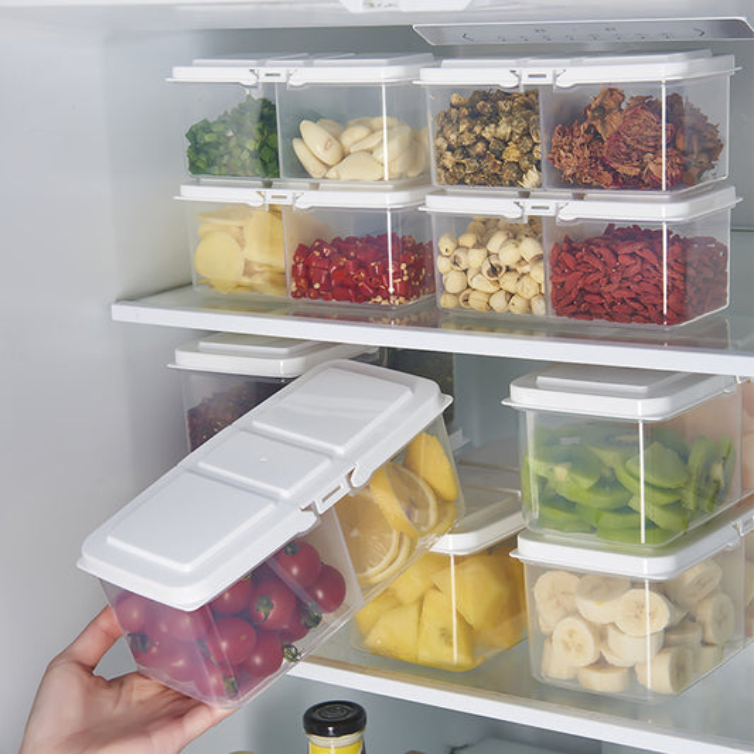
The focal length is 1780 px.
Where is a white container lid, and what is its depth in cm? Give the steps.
Pixel: (259, 483)
Edge pixels: (109, 582), (423, 378)
Apparent size = √((423 - 109)² + (582 - 378)²) = 374 px
True size ≈ 18.9 cm
Depth = focal length × true size / apparent size = 1780 × 18.9 / 374 = 90.0 cm
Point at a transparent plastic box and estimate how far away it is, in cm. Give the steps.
Pixel: (277, 531)
Edge pixels: (130, 647), (444, 398)
Apparent size = √((444 - 130)² + (647 - 398)²) = 401 px
True size ≈ 20.2 cm
Depth = focal length × true size / apparent size = 1780 × 20.2 / 401 = 89.7 cm
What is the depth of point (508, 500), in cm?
102.2
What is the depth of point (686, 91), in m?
0.860
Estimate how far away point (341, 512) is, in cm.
91.4
